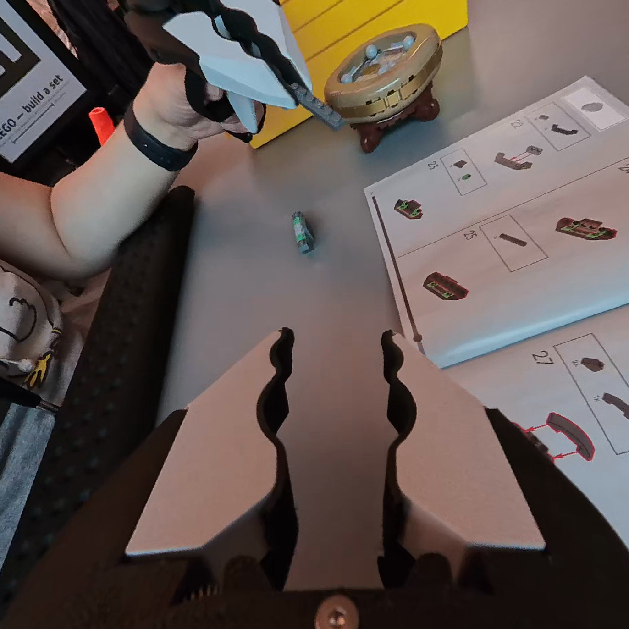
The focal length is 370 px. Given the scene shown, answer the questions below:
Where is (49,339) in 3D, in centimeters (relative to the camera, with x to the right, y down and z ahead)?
(-26.2, 3.1, 39.5)

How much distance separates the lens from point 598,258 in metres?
0.17

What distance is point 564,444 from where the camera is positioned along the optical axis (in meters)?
0.14

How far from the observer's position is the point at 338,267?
28.5 cm

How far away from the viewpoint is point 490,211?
24.3cm

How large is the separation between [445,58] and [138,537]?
47.4 cm

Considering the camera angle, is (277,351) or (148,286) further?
(148,286)

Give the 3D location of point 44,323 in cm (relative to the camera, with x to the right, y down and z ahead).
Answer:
(-27.2, 1.6, 40.5)

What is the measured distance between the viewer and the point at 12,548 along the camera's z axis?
0.781 feet

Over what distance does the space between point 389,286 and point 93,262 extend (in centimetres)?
38.9

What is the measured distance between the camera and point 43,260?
46.6cm

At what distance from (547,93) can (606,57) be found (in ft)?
0.15

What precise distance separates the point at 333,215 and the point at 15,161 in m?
0.72

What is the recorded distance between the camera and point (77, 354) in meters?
0.40

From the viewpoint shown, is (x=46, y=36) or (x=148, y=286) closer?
(x=148, y=286)

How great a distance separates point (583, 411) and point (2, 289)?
474 millimetres

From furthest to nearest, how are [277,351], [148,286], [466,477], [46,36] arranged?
[46,36]
[148,286]
[277,351]
[466,477]

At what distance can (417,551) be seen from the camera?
2.62 inches

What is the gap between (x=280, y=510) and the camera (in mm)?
69

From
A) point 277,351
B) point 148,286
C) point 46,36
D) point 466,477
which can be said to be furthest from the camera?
point 46,36

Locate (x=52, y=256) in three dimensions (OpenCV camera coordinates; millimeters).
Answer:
(-297, -59, 468)

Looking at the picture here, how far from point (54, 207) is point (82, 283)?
0.09m
